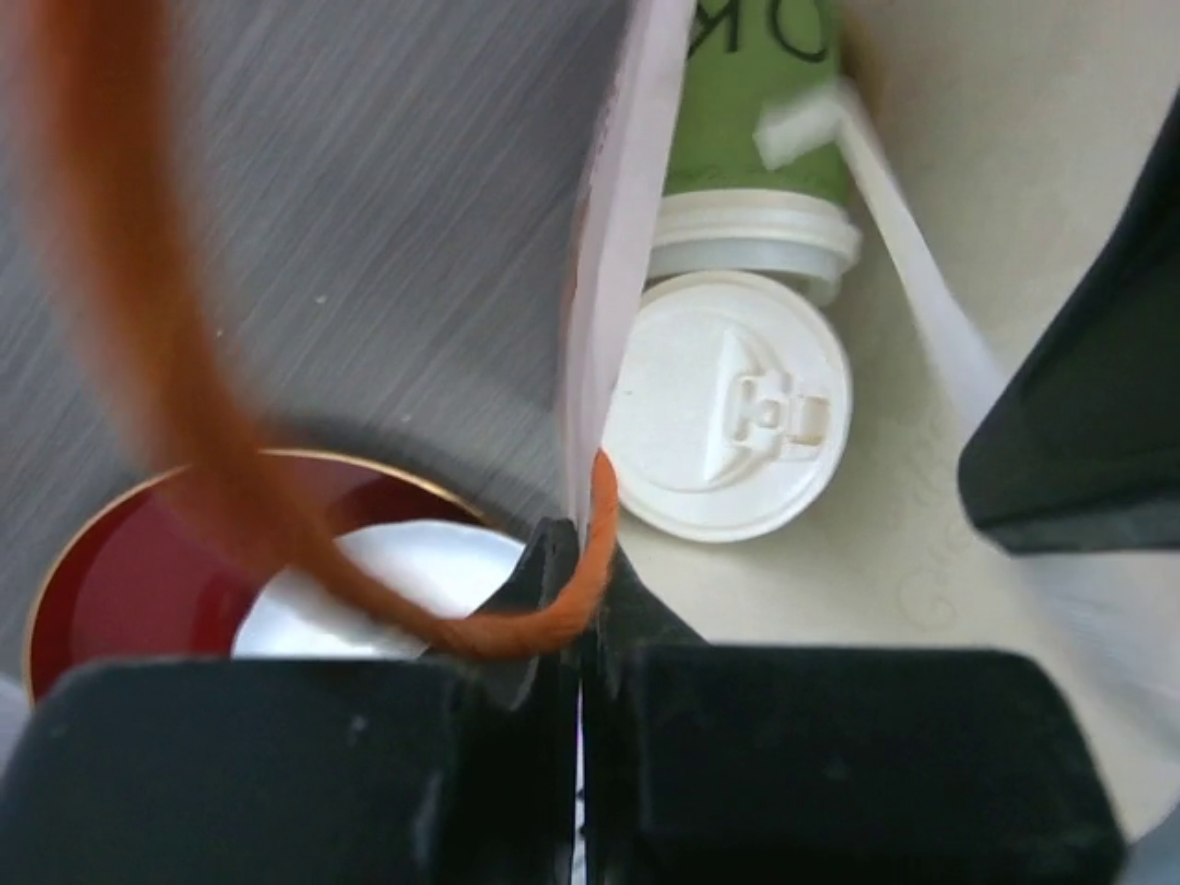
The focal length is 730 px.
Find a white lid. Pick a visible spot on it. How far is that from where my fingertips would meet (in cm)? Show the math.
Where the fingertips would meet: at (575, 535), depth ≈ 14.9 cm
White lid: at (731, 410), depth ≈ 23.1 cm
Ahead = object depth - fingertip depth = 23.1 - 14.9 = 8.2 cm
Right of the fingertips ≈ 4.8 cm
Down from the fingertips ≈ -3.0 cm
Straight-line distance = √(ahead² + right² + down²) = √(8.2² + 4.8² + (-3.0)²) = 10.0 cm
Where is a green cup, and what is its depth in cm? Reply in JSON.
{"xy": [760, 54], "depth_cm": 23.9}
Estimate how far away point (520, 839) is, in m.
0.06
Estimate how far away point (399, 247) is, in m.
0.36
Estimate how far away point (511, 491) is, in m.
0.40
